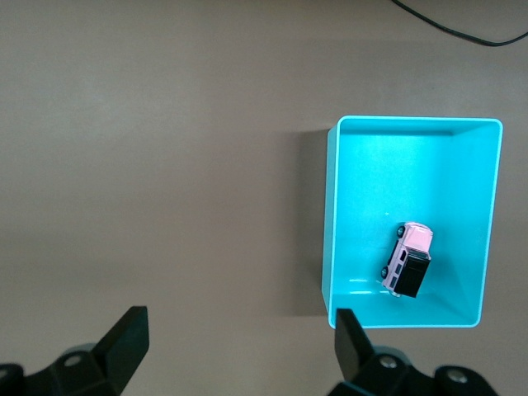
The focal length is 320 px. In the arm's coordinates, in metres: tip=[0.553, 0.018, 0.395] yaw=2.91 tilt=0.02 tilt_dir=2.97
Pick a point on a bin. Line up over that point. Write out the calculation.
Bin: pixel (329, 223)
Going straight down, the gripper lands at: (252, 207)
Offset right in the image ~ 0.121 m
Offset up in the image ~ -0.020 m
Image right, in the arm's axes = (cos(yaw), sin(yaw)) = (cos(2.91), sin(2.91)) = (-0.973, 0.230)
Image up, in the arm's axes = (-sin(yaw), cos(yaw)) = (-0.230, -0.973)
Move = offset right * image right + offset up * image up = 0.121 * (-0.973, 0.230) + (-0.020) * (-0.230, -0.973) = (-0.113, 0.047) m
Goal = tip + move = (0.553, 0.018) + (-0.113, 0.047) = (0.440, 0.065) m
Length of the move = sqrt((-0.113)**2 + 0.047**2) = 0.122 m
Lined up before moving (within 0.02 m)? 0.122 >= 0.02, so no
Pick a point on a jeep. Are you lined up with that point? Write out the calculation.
Jeep: pixel (407, 256)
Going straight down, the gripper lands at: (252, 207)
Offset right in the image ~ 0.257 m
Offset up in the image ~ -0.082 m
Image right, in the arm's axes = (cos(yaw), sin(yaw)) = (cos(2.91), sin(2.91)) = (-0.973, 0.230)
Image up, in the arm's axes = (-sin(yaw), cos(yaw)) = (-0.230, -0.973)
Move = offset right * image right + offset up * image up = 0.257 * (-0.973, 0.230) + (-0.082) * (-0.230, -0.973) = (-0.231, 0.139) m
Goal = tip + move = (0.553, 0.018) + (-0.231, 0.139) = (0.322, 0.157) m
Length of the move = sqrt((-0.231)**2 + 0.139**2) = 0.270 m
Lined up (within 0.02 m)? 0.270 >= 0.02, so no
